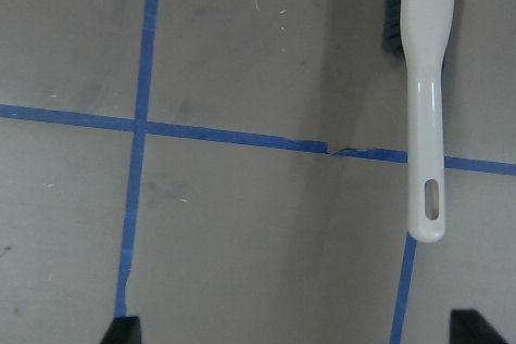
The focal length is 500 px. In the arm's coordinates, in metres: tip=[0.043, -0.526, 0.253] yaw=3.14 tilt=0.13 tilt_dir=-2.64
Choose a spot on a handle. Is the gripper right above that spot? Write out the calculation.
Handle: pixel (427, 162)
Spot straight below the gripper: (238, 200)
Gap right in the picture ≈ 0.126 m
Gap up in the picture ≈ 0.033 m
Picture right, in the arm's axes = (cos(yaw), sin(yaw)) = (cos(3.14), sin(3.14)) = (-1.000, 0.002)
Picture up, in the arm's axes = (-sin(yaw), cos(yaw)) = (-0.002, -1.000)
Move = gap right × picture right + gap up × picture up = 0.126 × (-1.000, 0.002) + 0.033 × (-0.002, -1.000) = (-0.126, -0.033) m
Target = tip + move = (0.043, -0.526) + (-0.126, -0.033) = (-0.083, -0.559) m
Distance to move = √((-0.126)² + (-0.033)²) = 0.130 m
Lined up (within 0.02 m)? 0.130 ≥ 0.02, so no
